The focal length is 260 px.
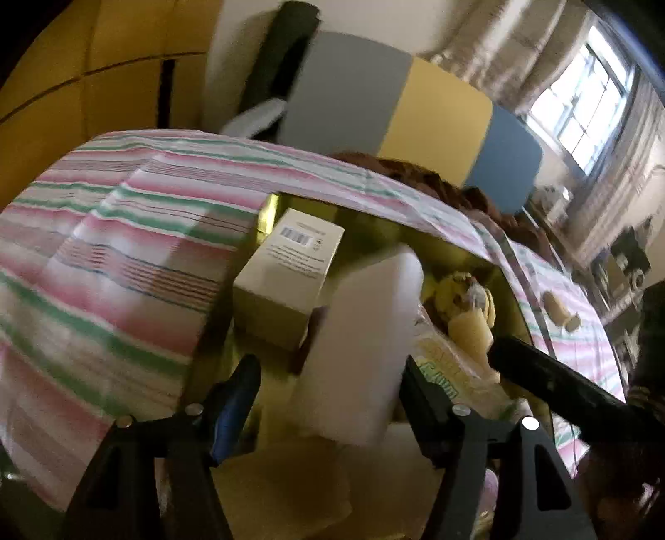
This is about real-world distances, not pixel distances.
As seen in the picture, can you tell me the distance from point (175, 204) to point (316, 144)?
2.411ft

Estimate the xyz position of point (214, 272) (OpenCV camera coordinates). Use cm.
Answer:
(-9.5, -1.5, 20.3)

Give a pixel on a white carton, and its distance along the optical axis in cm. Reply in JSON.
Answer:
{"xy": [287, 274], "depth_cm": 15.6}

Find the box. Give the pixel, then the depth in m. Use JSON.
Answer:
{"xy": [374, 233], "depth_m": 0.243}

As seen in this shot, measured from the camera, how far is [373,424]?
90mm

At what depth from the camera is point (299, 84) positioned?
0.68 metres

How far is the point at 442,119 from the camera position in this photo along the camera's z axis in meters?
0.72

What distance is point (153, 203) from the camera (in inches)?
9.06

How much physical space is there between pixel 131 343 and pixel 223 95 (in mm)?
1291

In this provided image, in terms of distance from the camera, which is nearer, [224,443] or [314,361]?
[224,443]

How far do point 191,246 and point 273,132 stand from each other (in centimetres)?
81.1

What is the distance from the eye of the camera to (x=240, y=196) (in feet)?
0.91

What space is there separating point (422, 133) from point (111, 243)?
971 millimetres

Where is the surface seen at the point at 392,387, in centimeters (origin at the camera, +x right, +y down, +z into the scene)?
(2.7, 3.9, 9.4)

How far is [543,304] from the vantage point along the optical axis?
35.5 centimetres

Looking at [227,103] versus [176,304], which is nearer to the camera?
[176,304]

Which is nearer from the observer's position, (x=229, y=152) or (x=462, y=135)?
(x=229, y=152)

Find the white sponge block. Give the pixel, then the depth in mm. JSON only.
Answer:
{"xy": [362, 345], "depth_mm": 100}

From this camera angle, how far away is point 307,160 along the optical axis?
379 mm

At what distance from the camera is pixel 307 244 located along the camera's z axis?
17.9cm
